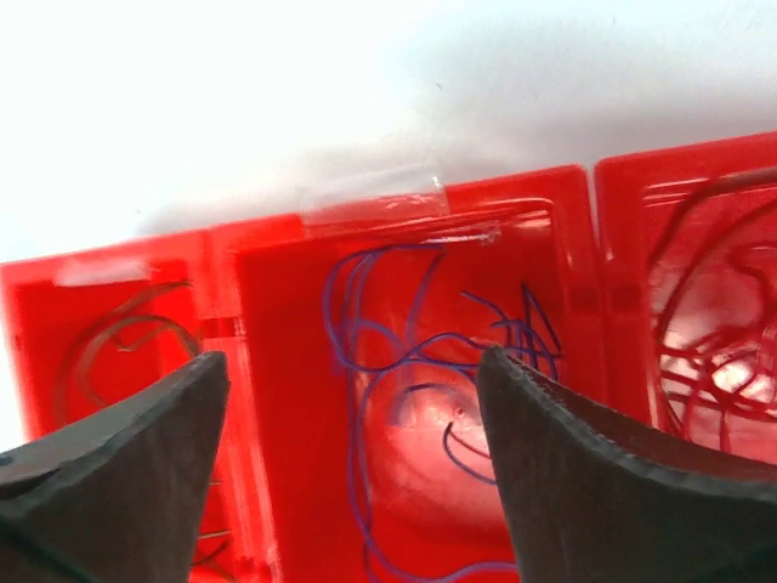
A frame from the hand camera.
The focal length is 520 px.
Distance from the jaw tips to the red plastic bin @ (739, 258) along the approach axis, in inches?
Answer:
1.6 in
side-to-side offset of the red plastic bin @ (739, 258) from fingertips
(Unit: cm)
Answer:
13.4 cm to the right
